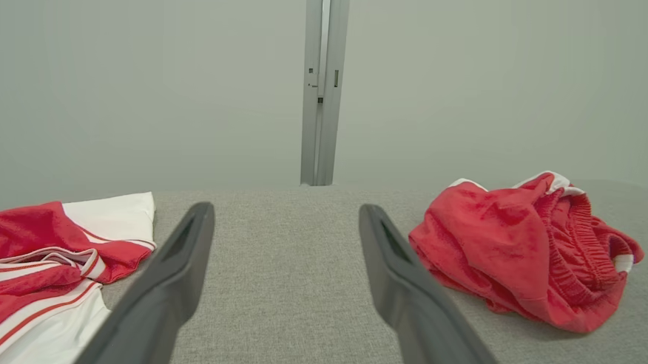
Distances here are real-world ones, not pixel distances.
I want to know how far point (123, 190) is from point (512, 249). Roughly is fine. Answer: 773 mm
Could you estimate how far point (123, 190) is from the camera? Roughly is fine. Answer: 779 mm
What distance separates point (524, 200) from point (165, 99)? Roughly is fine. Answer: 669 mm
